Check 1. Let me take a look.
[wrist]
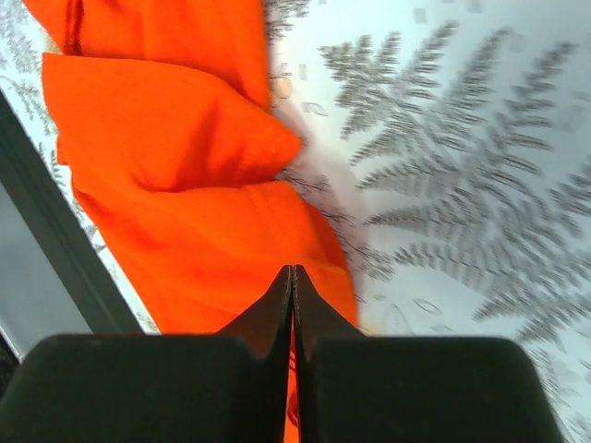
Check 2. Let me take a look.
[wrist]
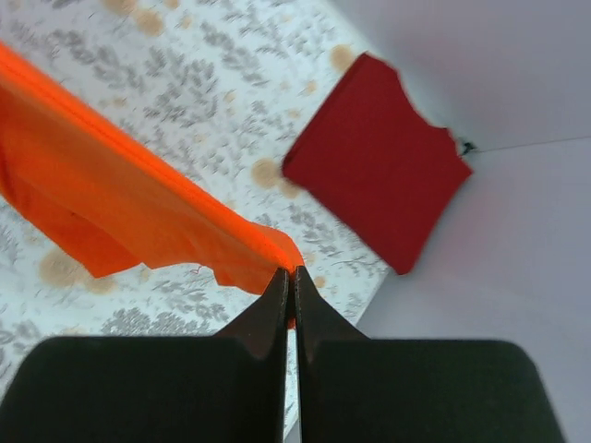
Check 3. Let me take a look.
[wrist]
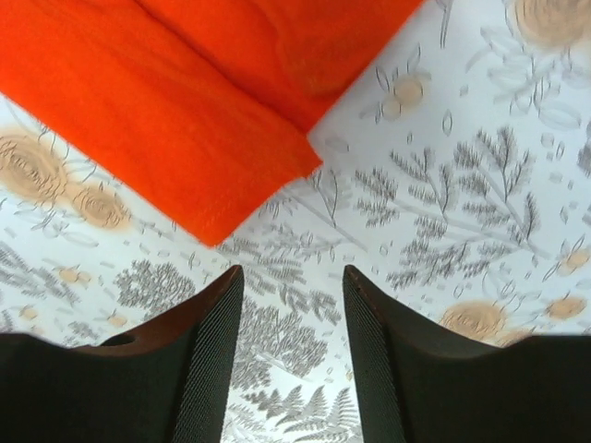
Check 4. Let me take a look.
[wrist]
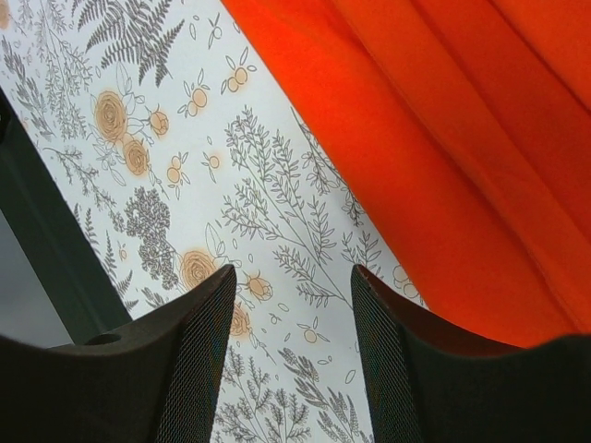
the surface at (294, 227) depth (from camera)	225 mm.
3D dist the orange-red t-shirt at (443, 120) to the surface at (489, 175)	31 mm.
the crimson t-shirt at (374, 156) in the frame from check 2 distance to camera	525 mm.
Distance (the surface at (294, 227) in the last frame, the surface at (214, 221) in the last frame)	65 mm.
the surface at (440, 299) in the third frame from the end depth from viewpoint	503 mm.
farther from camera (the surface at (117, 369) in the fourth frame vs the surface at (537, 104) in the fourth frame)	The surface at (537, 104) in the fourth frame.
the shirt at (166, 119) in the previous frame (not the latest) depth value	171 mm.
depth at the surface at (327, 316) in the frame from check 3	242 mm.
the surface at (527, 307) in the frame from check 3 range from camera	222 mm.
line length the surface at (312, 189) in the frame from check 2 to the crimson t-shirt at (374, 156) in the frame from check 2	109 mm.
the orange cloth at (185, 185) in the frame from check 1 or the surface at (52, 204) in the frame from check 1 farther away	The surface at (52, 204) in the frame from check 1.
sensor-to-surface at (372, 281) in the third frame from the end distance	566 mm.
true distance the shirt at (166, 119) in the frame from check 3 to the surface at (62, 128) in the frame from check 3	54 mm.
